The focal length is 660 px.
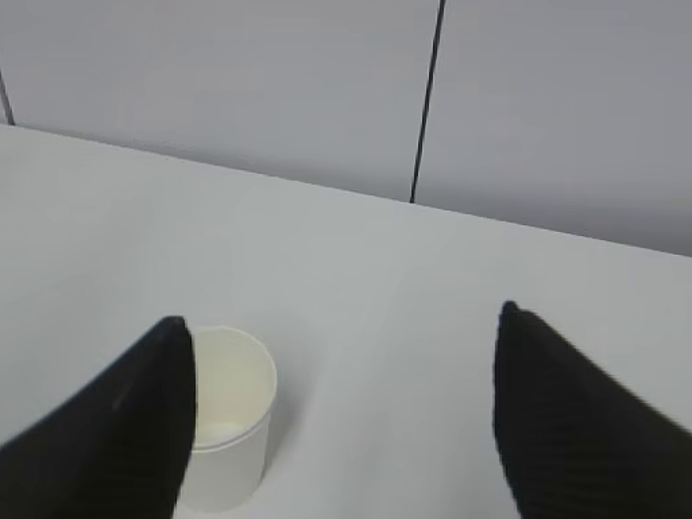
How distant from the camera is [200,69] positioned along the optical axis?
22.60 inches

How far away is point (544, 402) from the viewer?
9.8 cm

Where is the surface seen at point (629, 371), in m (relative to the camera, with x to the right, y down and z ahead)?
(0.203, 0.080, 0.481)

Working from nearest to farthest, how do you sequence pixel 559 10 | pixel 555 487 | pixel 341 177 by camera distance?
pixel 555 487
pixel 559 10
pixel 341 177

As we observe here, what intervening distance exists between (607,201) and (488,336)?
180 mm

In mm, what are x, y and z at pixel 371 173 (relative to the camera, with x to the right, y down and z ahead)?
(24, -80, 608)

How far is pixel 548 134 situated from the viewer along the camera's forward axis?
1.775ft

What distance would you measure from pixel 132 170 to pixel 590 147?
40.8 centimetres

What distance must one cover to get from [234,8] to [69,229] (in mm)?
228

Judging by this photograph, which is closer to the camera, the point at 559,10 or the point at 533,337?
the point at 533,337

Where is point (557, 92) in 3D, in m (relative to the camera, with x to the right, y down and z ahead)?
(0.167, -0.132, 0.514)

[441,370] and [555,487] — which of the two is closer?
[555,487]

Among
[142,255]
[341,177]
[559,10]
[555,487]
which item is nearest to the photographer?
[555,487]

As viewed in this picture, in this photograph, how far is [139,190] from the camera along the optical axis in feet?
1.96

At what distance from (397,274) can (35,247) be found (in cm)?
29.2

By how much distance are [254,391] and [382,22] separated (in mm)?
295

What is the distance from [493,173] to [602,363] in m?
0.19

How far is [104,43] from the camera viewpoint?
0.58 meters

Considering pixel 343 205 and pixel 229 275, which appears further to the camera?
pixel 343 205

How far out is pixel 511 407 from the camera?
0.369 feet

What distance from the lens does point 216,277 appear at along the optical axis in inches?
20.70

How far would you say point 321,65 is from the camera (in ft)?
1.78

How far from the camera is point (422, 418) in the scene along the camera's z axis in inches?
17.46
